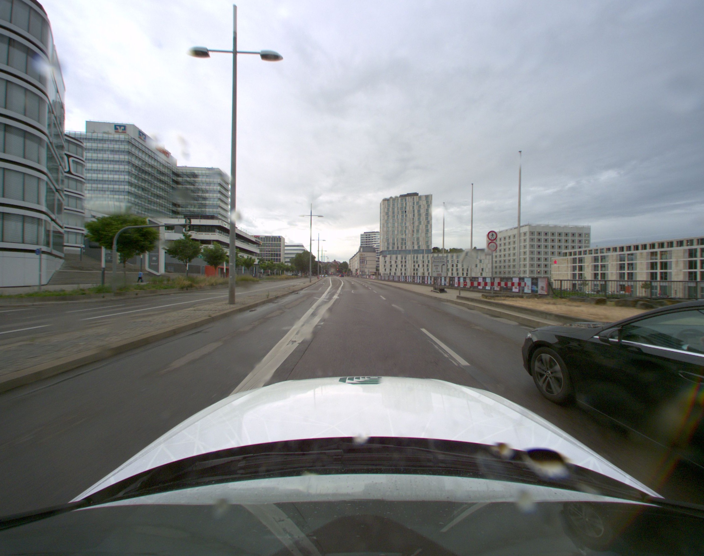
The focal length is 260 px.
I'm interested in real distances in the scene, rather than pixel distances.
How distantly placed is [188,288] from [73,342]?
25.9 metres

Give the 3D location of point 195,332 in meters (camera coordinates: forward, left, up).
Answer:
(7.16, 4.39, -1.51)

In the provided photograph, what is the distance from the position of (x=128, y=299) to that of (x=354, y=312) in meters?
18.5

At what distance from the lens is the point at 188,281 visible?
2798 cm

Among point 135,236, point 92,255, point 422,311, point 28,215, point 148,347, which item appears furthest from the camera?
point 92,255

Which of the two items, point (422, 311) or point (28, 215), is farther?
point (28, 215)

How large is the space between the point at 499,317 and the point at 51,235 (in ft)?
129

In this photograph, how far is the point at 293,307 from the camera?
12331 mm

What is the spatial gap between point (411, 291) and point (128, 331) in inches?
778

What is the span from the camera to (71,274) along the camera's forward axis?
2847cm

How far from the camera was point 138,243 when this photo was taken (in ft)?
69.9

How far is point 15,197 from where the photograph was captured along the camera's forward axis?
2175cm

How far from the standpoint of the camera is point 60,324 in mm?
8685

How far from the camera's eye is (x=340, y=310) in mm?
11326

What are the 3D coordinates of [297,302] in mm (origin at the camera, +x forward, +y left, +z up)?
(14865, 3347, -1438)

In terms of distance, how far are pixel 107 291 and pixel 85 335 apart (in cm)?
1730

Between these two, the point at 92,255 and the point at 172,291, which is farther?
the point at 92,255

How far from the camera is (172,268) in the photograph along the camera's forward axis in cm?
6018

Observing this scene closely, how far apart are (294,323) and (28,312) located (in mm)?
13037

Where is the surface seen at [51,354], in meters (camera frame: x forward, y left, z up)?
(4.59, 5.32, -1.34)

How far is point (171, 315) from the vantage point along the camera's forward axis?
29.4 feet

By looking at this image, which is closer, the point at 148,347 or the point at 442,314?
the point at 148,347

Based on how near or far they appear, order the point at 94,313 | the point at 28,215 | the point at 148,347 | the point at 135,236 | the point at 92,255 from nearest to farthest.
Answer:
the point at 148,347, the point at 94,313, the point at 135,236, the point at 28,215, the point at 92,255
